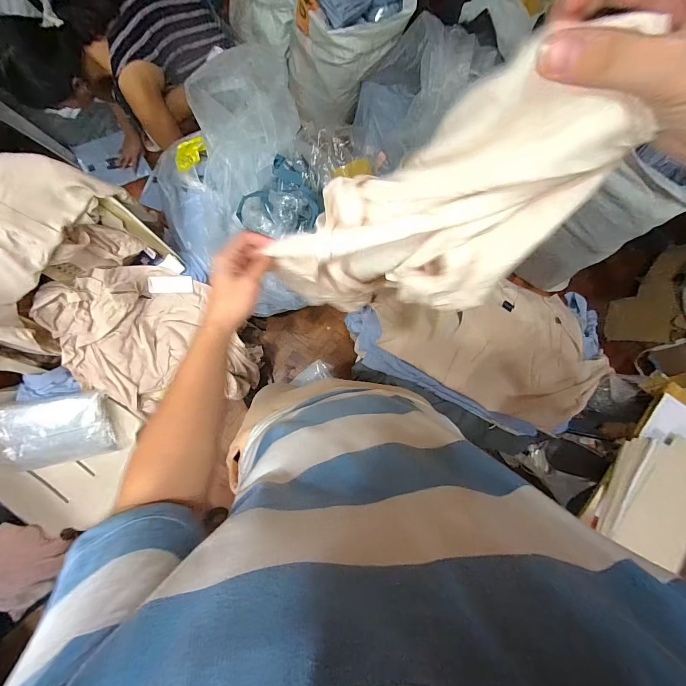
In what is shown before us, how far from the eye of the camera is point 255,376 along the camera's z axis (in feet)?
3.68

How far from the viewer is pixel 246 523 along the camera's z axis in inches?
9.93

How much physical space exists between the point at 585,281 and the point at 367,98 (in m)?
1.25

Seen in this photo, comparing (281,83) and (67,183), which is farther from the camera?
(281,83)

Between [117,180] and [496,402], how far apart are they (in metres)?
1.57

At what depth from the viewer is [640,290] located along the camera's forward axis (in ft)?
4.58

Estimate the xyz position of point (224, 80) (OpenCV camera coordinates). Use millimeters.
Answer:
(-292, -648, 815)

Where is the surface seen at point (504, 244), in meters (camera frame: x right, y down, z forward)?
(0.133, -0.081, 0.271)

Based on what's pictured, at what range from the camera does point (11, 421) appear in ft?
2.75

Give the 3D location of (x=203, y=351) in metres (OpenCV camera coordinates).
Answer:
(-0.169, 0.010, 0.399)

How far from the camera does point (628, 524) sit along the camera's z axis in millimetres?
550

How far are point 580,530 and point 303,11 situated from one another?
1.50 metres

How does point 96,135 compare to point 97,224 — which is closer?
point 97,224

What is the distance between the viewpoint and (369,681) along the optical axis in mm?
148

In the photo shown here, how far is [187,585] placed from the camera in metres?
0.21

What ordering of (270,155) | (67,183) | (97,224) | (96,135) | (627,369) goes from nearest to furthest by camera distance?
(67,183)
(97,224)
(270,155)
(96,135)
(627,369)

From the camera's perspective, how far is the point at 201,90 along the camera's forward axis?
0.80m

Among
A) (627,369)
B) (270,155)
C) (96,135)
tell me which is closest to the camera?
(270,155)

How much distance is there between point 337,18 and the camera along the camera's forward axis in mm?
1073

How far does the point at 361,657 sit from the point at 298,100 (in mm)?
1628

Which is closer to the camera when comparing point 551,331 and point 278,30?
point 551,331

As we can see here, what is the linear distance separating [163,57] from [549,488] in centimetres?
187.7

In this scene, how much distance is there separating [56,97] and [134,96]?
0.19 m
